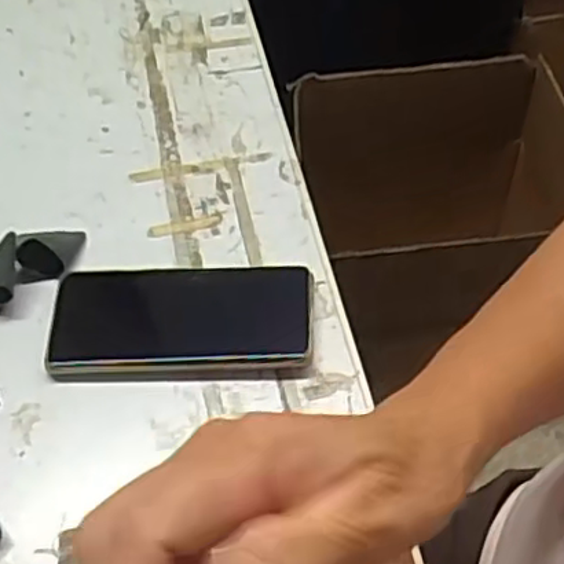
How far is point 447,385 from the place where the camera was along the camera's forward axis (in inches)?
10.89

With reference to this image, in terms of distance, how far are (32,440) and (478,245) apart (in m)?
0.630

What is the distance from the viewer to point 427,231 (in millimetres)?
1372

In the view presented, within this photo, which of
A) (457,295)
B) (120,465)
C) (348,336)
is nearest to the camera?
(120,465)

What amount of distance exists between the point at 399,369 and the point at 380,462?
0.978 meters

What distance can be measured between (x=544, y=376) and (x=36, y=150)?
0.454 m

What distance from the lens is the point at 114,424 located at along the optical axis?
0.482 meters

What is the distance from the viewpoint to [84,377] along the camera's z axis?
1.642 ft

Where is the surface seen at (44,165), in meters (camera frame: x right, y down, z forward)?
(-0.172, -0.083, 0.618)

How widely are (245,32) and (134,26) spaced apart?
3.66 inches

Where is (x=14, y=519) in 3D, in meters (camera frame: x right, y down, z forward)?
(-0.145, 0.131, 0.445)

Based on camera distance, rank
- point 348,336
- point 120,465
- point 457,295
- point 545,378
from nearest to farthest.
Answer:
1. point 545,378
2. point 120,465
3. point 348,336
4. point 457,295

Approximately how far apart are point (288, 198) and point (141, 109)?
149 millimetres

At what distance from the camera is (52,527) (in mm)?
436

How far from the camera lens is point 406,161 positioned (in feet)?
4.087

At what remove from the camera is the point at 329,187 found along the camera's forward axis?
49.32 inches

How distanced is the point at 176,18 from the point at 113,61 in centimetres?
7.0

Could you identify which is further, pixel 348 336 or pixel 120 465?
pixel 348 336

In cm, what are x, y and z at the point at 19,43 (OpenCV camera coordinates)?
(-21.0, -19.2, 69.7)

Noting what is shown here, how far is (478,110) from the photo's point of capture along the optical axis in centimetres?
119.7

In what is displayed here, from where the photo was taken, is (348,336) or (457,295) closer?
(348,336)

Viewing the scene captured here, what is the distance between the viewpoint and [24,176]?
613mm
